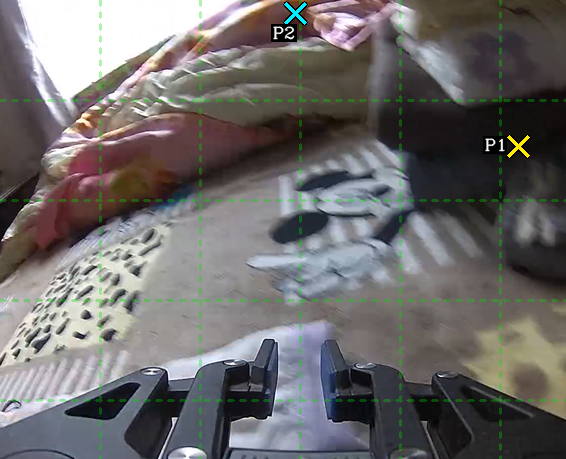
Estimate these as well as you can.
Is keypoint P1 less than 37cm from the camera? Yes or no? Yes.
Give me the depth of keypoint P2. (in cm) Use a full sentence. The depth of keypoint P2 is 73.8cm.
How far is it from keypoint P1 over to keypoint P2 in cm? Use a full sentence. Keypoint P1 and keypoint P2 are 65.3cm apart.
